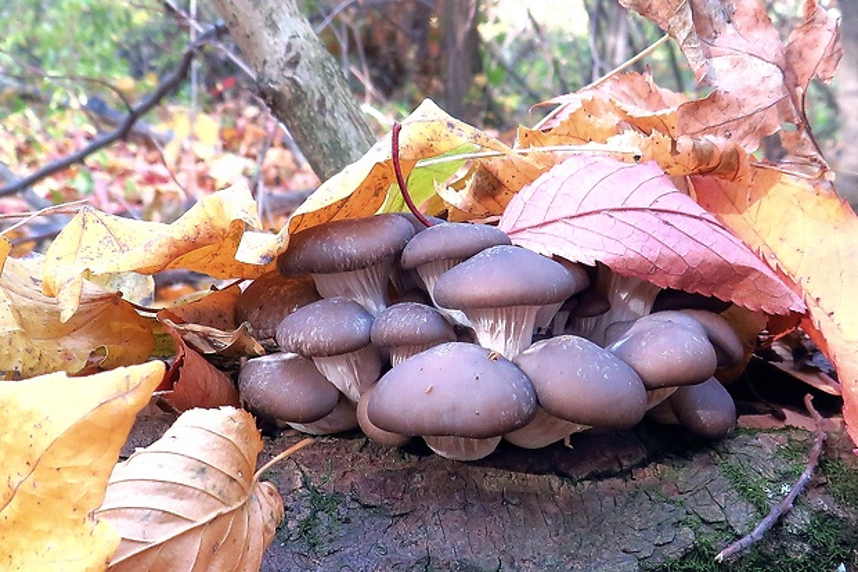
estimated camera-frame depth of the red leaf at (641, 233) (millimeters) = 335
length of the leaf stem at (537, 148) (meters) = 0.073
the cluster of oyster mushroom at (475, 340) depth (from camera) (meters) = 0.350
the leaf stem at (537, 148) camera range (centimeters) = 36.7
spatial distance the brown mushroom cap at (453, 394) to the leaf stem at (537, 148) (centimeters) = 10.5
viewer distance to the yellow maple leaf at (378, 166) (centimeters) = 35.0
